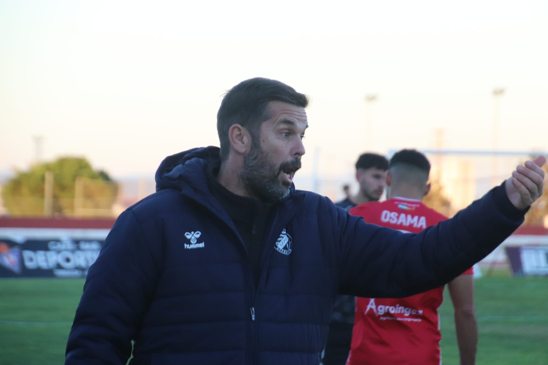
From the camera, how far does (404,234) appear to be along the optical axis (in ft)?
17.4

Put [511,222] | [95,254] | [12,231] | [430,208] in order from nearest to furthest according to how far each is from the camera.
[511,222]
[430,208]
[95,254]
[12,231]

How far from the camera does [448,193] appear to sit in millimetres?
46969

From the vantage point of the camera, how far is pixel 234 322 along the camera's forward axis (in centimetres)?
462

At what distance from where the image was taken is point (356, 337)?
770 cm

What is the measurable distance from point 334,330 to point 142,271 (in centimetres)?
549

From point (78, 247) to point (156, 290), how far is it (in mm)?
33356

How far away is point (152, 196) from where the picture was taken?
5023 millimetres

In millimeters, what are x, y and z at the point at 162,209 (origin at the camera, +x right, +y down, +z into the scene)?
(-411, 101, 4902)

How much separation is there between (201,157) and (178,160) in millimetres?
126

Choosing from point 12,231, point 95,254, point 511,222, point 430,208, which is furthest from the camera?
point 12,231

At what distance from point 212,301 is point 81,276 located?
34317 millimetres

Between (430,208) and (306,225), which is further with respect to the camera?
(430,208)

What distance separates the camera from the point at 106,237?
15.5ft

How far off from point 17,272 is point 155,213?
109 feet

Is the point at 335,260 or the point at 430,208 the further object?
the point at 430,208

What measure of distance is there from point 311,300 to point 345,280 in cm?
41

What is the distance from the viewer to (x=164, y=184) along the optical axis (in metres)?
5.19

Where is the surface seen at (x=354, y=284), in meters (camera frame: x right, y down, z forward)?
(0.33, 0.41, 5.36)

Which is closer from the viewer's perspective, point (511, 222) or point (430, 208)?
point (511, 222)

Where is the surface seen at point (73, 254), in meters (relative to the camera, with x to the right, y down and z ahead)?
(-5.74, 2.07, 38.00)

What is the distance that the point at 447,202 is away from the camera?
1842 inches

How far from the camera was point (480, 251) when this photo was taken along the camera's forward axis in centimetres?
475
